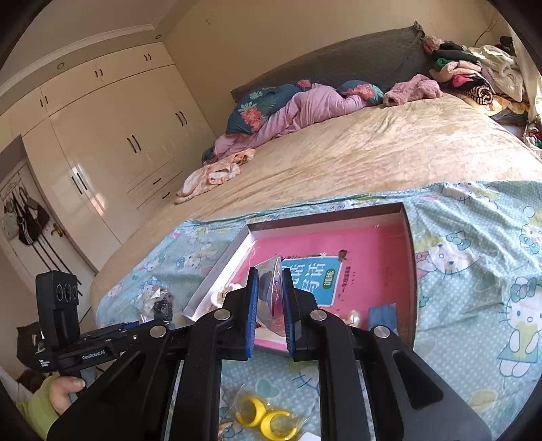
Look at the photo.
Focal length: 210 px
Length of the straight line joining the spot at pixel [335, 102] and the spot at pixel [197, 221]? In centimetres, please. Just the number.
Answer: 117
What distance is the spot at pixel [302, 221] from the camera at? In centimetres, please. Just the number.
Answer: 37
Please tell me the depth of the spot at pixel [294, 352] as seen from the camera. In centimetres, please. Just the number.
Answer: 6
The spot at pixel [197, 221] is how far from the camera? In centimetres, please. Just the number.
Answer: 66
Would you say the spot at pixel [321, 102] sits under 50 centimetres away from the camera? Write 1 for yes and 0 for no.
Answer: 0
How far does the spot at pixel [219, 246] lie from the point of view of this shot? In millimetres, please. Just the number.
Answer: 481
